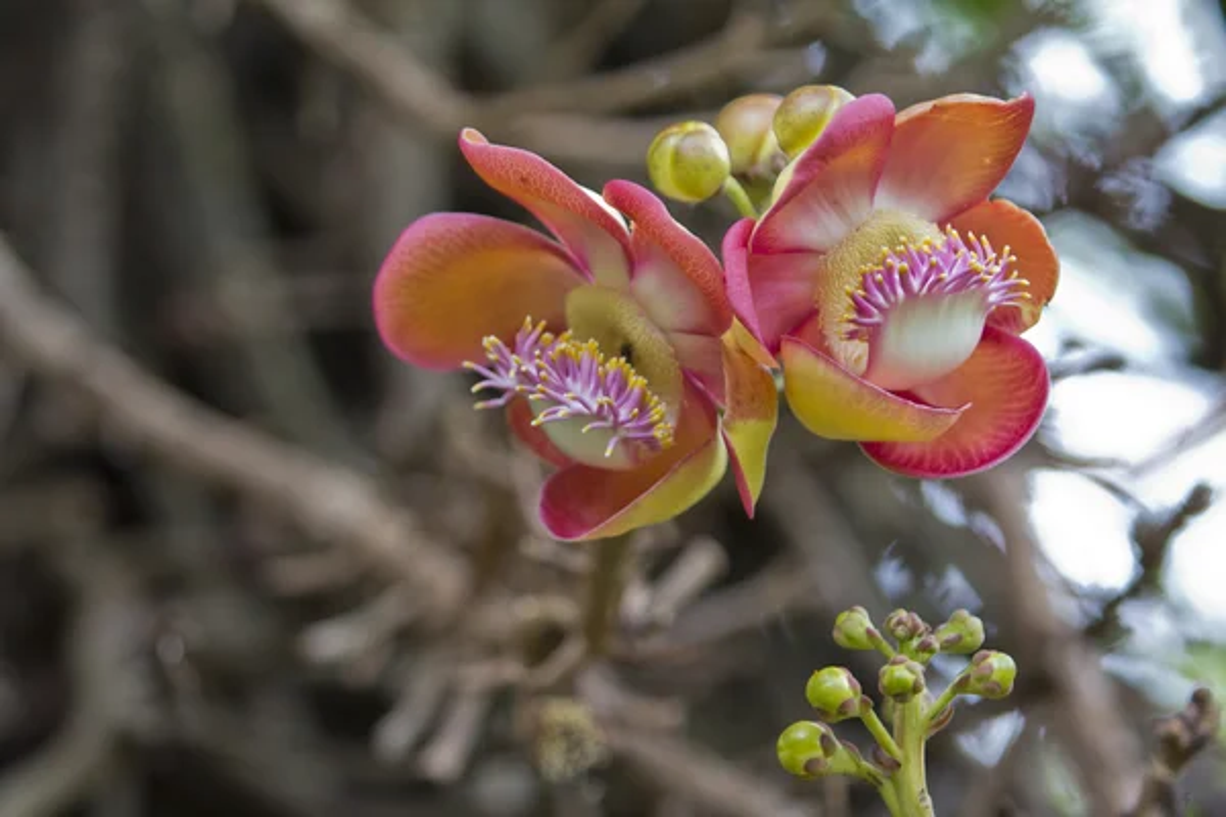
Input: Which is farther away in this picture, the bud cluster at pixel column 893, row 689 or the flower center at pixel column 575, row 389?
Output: flower center
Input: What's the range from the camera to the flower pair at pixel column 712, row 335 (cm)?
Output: 49.7
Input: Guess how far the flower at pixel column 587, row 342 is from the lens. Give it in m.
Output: 0.517
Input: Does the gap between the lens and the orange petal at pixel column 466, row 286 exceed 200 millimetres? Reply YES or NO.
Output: YES
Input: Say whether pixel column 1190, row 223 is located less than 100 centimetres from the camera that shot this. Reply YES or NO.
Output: YES
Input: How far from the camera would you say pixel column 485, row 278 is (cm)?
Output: 52.7
